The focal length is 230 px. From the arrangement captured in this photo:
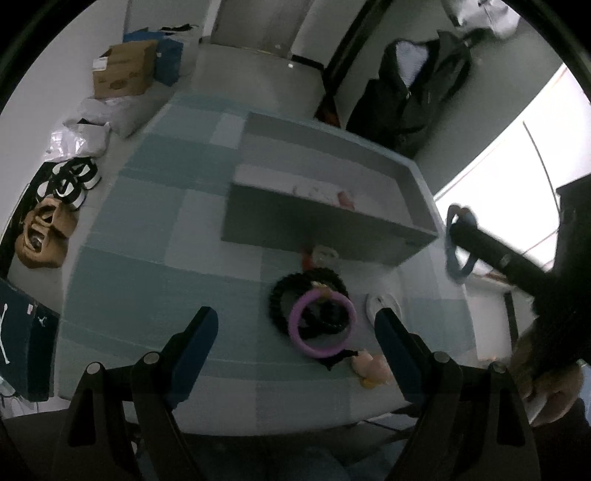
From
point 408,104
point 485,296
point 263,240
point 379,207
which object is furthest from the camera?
point 485,296

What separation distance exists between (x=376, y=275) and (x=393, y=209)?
82 mm

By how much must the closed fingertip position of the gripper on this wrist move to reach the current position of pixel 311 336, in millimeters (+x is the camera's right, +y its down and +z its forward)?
(12, 25, 24)

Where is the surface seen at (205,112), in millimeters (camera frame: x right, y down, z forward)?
(-116, -181, 238)

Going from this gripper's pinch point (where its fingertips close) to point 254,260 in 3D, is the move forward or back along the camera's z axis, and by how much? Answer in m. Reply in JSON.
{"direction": "forward", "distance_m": 0.042}

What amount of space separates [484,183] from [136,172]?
0.651 m

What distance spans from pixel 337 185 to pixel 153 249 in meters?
0.197

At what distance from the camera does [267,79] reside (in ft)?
4.144

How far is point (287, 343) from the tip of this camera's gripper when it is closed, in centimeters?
3.6

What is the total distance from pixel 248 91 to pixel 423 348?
4.761 ft

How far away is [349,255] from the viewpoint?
0.653ft

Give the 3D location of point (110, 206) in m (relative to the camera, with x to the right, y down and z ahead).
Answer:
(-0.154, -0.038, 0.141)

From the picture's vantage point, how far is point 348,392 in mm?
147

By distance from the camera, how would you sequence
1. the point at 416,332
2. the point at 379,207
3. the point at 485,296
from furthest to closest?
the point at 485,296 → the point at 379,207 → the point at 416,332

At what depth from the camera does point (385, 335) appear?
0.302ft

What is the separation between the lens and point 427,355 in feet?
0.223

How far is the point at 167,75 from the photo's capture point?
30.98 inches

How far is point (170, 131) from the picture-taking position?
202 millimetres

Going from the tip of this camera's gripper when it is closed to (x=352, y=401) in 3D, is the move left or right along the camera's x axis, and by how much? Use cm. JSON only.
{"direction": "right", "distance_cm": 4.4}

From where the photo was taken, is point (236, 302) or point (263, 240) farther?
point (263, 240)

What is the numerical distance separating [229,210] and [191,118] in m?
0.184

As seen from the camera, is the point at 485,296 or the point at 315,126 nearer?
the point at 315,126

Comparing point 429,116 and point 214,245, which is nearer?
point 214,245

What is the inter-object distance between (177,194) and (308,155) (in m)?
0.129

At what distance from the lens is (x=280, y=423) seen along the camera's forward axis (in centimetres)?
12.1

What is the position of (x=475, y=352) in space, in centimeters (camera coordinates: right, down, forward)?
(24.4, 13.6, 21.4)

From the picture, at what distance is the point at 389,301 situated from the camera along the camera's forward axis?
198 mm
